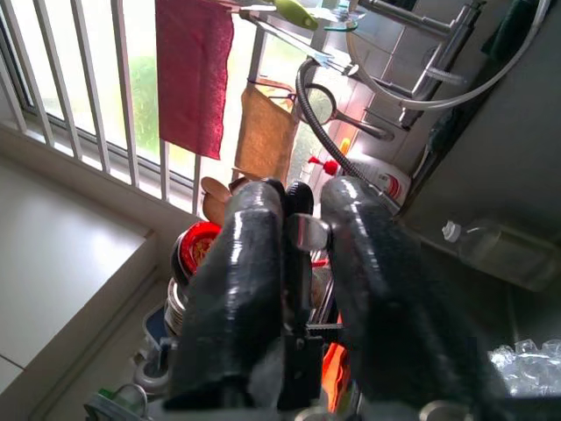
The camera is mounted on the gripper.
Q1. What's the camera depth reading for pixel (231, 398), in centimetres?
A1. approximately 5.6cm

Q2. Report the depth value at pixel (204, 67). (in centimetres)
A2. approximately 74.2cm

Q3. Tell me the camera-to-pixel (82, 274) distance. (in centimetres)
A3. approximately 111.5cm

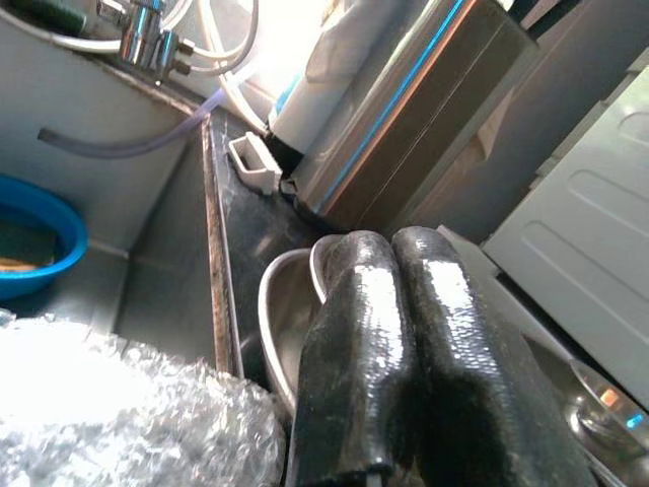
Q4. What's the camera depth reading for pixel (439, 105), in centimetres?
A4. approximately 34.5cm

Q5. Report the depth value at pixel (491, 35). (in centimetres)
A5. approximately 32.3cm

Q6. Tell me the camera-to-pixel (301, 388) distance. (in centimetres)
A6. approximately 6.4cm

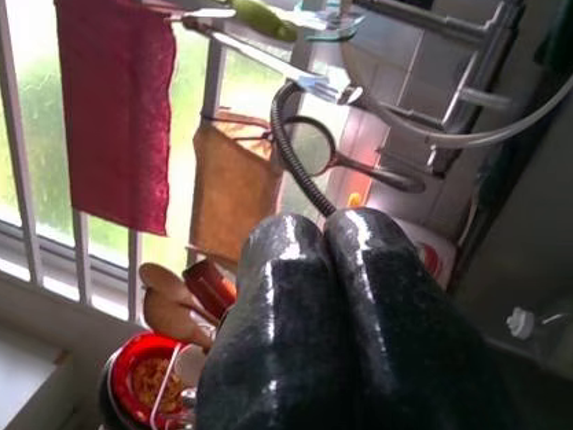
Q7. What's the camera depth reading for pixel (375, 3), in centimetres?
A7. approximately 53.8cm

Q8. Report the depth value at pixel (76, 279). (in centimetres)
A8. approximately 119.5cm

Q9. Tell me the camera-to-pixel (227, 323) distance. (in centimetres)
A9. approximately 6.7cm

